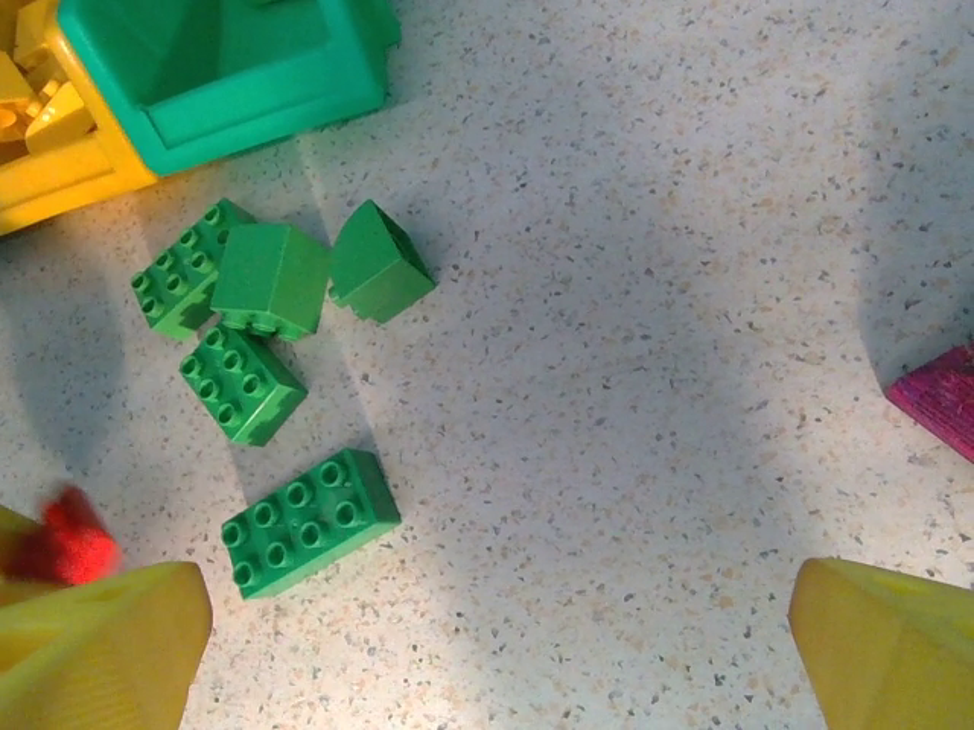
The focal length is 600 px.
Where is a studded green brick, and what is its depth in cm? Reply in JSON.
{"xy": [381, 277], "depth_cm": 22.3}
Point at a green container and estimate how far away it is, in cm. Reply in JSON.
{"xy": [276, 67], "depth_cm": 24.6}
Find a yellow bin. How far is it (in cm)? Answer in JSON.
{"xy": [99, 166], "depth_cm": 28.2}
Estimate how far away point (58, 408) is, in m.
0.309
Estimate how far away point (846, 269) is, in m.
0.195
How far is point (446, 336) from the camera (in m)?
0.240
